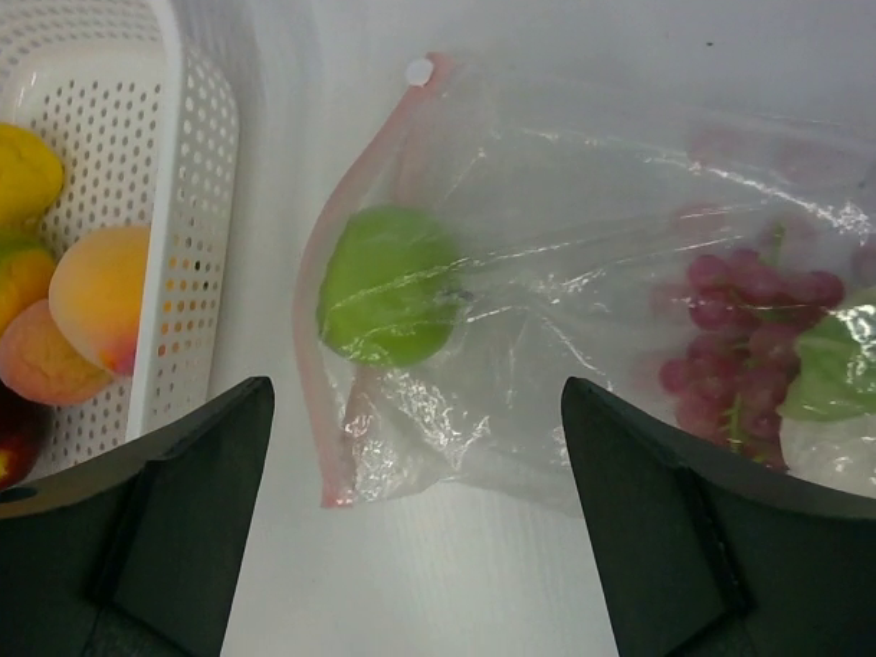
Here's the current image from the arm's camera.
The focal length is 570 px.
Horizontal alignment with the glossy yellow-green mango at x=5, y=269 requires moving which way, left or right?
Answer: left
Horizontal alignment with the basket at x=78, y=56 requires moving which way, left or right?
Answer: left
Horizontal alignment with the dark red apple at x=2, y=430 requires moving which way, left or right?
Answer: left
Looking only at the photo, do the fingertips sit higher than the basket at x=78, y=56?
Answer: no
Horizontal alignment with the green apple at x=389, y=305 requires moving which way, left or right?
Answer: left
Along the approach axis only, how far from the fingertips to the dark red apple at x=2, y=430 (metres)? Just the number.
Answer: 0.092
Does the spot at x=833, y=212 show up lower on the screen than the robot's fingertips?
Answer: no
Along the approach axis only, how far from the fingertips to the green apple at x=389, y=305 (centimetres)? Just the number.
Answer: 9.2
